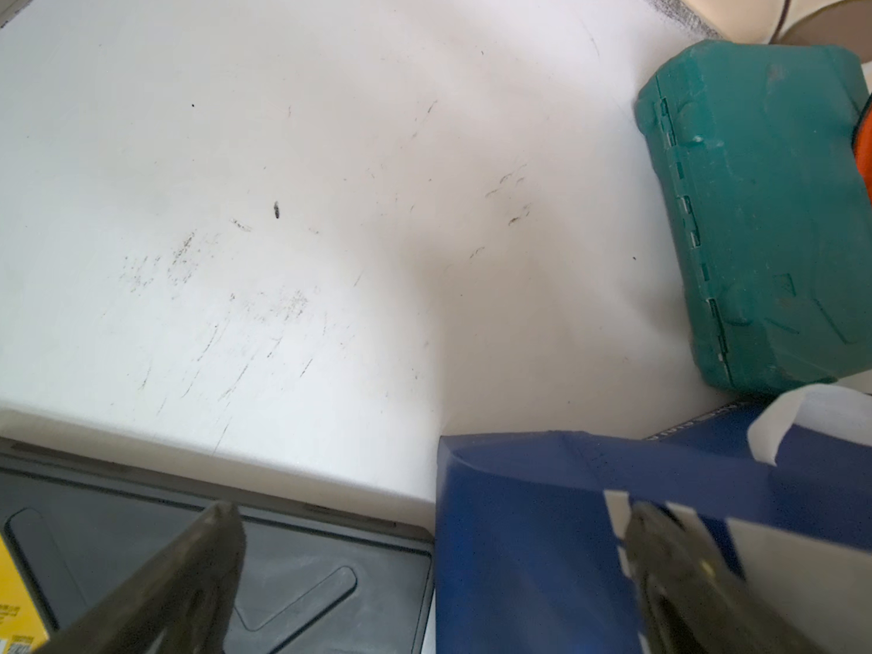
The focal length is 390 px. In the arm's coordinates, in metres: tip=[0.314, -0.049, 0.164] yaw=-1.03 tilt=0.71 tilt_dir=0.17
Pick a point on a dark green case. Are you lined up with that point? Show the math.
Dark green case: at (811, 306)
Spot straight below the gripper: (361, 438)
Error right in the picture: about 0.295 m
Error up in the picture: about 0.077 m
Picture right, in the arm's axes = (cos(yaw), sin(yaw)) = (cos(-1.03), sin(-1.03)) = (0.515, -0.857)
Picture up, in the arm's axes = (-sin(yaw), cos(yaw)) = (0.857, 0.515)
Move = error right * picture right + error up * picture up = 0.295 * (0.515, -0.857) + 0.077 * (0.857, 0.515) = (0.218, -0.213) m
Goal = tip + move = (0.314, -0.049) + (0.218, -0.213) = (0.532, -0.262) m
Distance to move = sqrt(0.218^2 + (-0.213)^2) = 0.305 m
Lined up (within 0.02 m)? 0.305 >= 0.02, so no
